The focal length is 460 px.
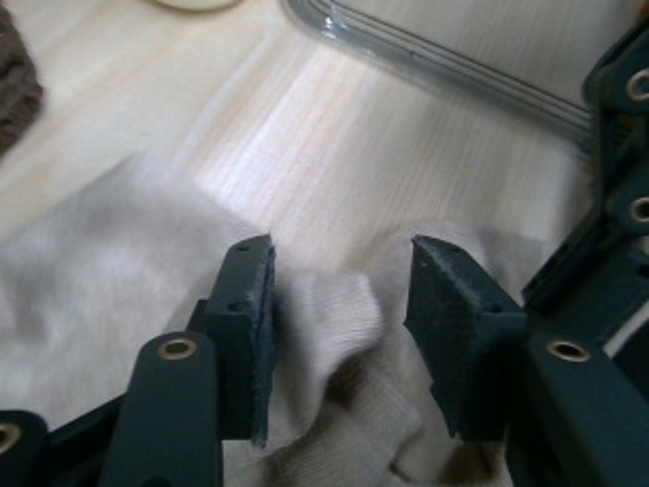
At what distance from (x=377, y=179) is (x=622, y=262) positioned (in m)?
0.072

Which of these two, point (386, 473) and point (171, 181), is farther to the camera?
point (171, 181)

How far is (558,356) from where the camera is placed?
6.3cm

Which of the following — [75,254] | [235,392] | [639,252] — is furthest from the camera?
[75,254]

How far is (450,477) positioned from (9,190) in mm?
140

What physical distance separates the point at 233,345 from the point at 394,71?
0.435 ft

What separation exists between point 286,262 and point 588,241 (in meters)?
0.073

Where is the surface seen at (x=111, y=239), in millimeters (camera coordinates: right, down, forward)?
(-59, -1, 125)

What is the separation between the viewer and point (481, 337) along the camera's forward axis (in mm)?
69

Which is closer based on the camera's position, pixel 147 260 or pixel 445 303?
pixel 445 303

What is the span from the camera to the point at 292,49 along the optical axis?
16.7 cm

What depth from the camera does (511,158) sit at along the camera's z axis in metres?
0.158

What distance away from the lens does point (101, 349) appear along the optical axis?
11.1 cm

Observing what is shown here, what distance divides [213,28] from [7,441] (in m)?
0.155

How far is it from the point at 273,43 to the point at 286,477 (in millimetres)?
141

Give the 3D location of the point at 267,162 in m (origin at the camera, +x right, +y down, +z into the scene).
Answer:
(-0.018, -0.025, 0.143)

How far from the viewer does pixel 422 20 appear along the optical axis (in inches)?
7.18

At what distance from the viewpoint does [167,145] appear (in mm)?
141

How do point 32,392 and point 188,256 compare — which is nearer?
point 32,392

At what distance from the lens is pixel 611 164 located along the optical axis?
0.304 feet

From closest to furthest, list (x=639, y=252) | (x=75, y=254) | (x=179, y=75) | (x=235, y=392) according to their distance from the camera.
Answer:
1. (x=235, y=392)
2. (x=639, y=252)
3. (x=75, y=254)
4. (x=179, y=75)

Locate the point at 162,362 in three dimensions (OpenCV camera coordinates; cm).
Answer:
(-2.2, 1.6, 6.2)

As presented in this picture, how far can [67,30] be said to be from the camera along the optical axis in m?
0.156
